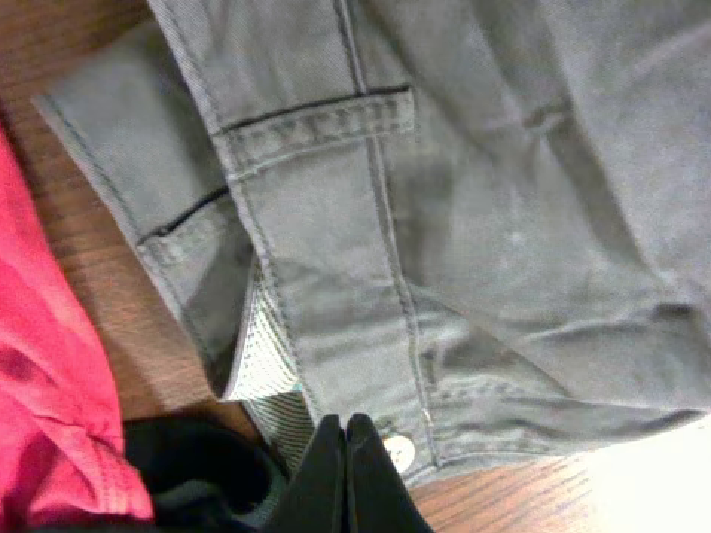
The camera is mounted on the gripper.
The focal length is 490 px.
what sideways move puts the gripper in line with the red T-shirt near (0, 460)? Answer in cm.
11.2 centimeters to the left

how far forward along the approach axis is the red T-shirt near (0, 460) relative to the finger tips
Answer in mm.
~40 millimeters

